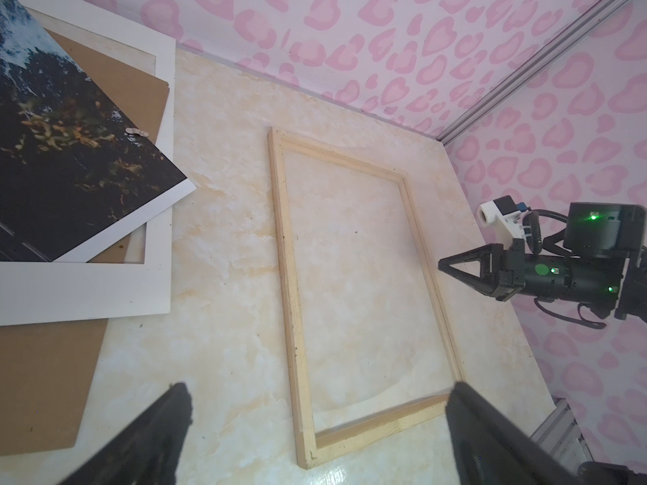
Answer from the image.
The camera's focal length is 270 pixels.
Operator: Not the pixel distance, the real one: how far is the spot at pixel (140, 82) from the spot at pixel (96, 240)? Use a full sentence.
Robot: The spot at pixel (140, 82) and the spot at pixel (96, 240) sit about 8.7 inches from each other.
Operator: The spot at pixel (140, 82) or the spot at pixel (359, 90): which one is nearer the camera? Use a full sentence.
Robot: Of the spot at pixel (359, 90) and the spot at pixel (140, 82), the one nearer the lens is the spot at pixel (140, 82).
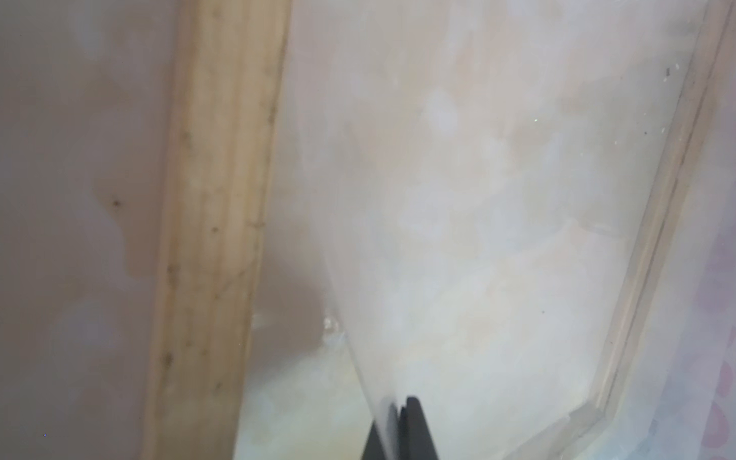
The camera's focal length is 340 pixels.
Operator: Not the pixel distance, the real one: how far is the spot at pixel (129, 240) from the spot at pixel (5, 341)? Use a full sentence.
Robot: The spot at pixel (129, 240) and the spot at pixel (5, 341) sit about 1.0 inches from each other.
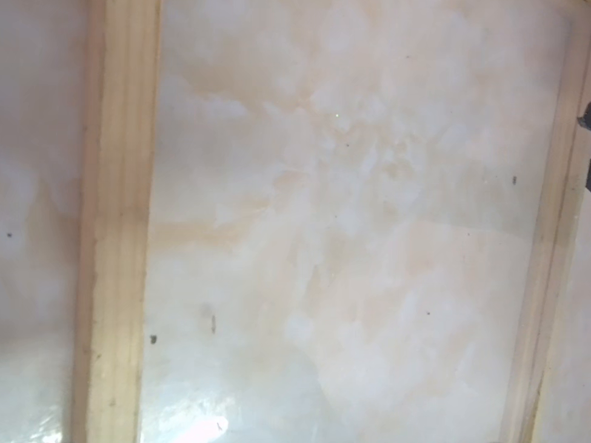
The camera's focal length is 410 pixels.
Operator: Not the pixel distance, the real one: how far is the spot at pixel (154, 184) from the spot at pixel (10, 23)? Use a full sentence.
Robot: The spot at pixel (154, 184) and the spot at pixel (10, 23) sit about 2.1 inches from each other.
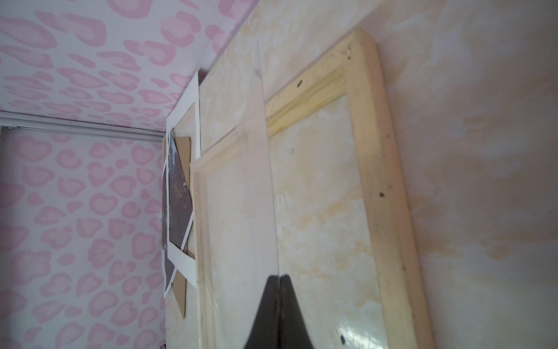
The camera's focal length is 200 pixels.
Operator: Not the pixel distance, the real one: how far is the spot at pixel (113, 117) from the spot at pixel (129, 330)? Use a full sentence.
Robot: The spot at pixel (113, 117) and the spot at pixel (129, 330) sit about 26.3 inches from each other.
